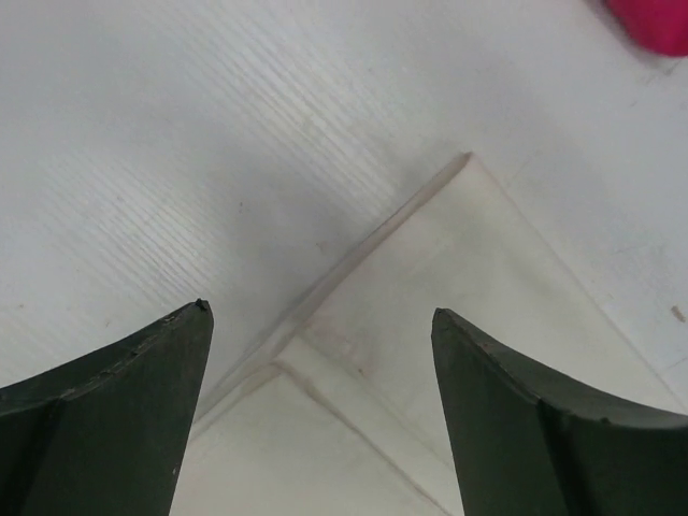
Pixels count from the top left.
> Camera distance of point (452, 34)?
20.6 cm.
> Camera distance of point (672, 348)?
25.3 cm.
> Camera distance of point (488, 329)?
23.7 cm.
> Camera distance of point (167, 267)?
21.2 cm.
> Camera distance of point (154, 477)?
10.5 cm.
